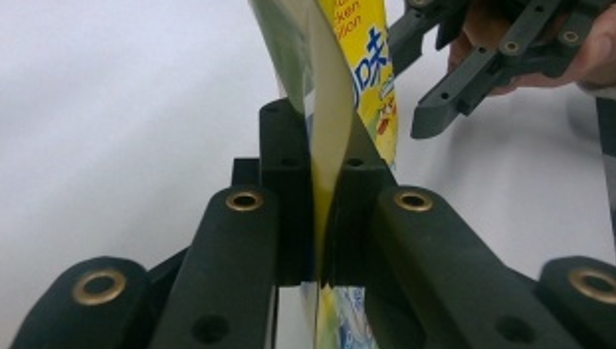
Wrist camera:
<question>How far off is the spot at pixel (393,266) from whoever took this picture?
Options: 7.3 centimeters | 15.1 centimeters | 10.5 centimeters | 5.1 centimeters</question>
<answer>7.3 centimeters</answer>
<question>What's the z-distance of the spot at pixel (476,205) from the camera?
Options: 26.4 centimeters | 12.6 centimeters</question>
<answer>26.4 centimeters</answer>
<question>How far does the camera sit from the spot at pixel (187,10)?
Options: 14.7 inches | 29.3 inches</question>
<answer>14.7 inches</answer>
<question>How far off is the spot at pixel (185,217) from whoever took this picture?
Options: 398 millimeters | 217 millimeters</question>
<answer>217 millimeters</answer>
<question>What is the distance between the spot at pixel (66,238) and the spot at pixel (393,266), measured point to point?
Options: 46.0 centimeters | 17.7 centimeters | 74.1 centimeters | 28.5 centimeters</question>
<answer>17.7 centimeters</answer>
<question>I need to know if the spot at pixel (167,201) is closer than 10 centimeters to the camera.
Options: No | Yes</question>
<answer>No</answer>
